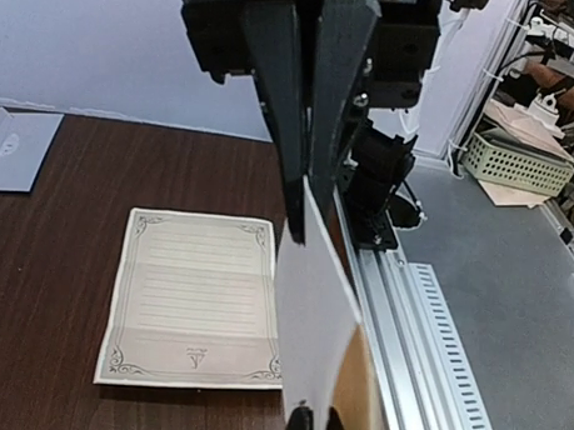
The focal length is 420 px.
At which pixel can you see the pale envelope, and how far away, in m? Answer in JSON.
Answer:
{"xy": [5, 149], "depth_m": 0.553}

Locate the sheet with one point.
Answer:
[318,320]

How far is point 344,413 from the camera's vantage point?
7.8 cm

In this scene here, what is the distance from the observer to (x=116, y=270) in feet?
1.492

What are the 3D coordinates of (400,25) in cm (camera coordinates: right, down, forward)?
(4.7, -7.9, 15.9)

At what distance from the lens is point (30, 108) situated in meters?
0.686

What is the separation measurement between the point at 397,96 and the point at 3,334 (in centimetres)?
41.8

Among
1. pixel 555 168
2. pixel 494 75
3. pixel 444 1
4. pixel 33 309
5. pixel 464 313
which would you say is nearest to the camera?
pixel 33 309

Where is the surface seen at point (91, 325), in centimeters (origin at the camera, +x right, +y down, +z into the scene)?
(-20.2, 11.4, 39.4)

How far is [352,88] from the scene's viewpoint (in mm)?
129

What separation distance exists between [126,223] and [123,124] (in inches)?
9.67

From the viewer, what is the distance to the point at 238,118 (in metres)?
0.756

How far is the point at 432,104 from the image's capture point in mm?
775

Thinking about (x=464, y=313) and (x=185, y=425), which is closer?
(x=185, y=425)

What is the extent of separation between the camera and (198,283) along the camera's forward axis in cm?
46.7

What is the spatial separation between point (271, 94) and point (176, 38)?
2.014 ft

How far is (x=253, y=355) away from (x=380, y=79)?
1.014ft

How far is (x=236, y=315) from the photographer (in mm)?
448

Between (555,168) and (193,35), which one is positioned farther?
(555,168)
